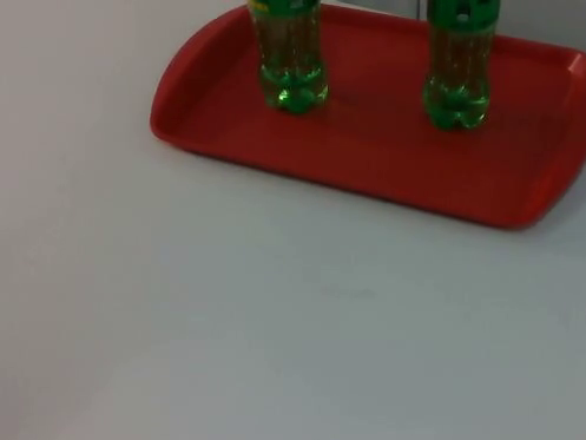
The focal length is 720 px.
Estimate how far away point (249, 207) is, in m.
0.580
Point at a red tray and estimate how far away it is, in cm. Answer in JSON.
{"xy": [370, 142], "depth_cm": 63.0}
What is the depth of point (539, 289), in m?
0.519
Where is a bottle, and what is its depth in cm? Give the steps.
Location: (462, 24)
Opposite edges: (431, 62), (487, 65)
Apparent span = sqrt((487 - 431)^2 + (65 - 62)^2) = 56 px
Actual span: about 4.7 cm
Distance = focal length * actual span / apparent span = 720 * 4.7 / 56 = 60.4 cm
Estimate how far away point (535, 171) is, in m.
0.602
